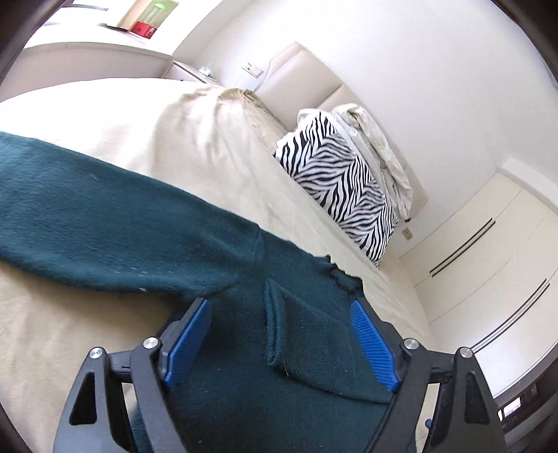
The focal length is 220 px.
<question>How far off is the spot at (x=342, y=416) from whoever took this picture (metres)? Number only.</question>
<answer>0.167</answer>
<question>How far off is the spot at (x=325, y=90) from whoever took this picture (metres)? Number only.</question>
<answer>1.283</answer>
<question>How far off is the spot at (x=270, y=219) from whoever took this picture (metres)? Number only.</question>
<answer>0.333</answer>
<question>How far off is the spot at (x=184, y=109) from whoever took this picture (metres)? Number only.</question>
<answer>0.336</answer>
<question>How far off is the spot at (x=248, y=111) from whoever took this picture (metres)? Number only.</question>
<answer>0.863</answer>
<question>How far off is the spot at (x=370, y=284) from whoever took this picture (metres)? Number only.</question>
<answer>0.542</answer>
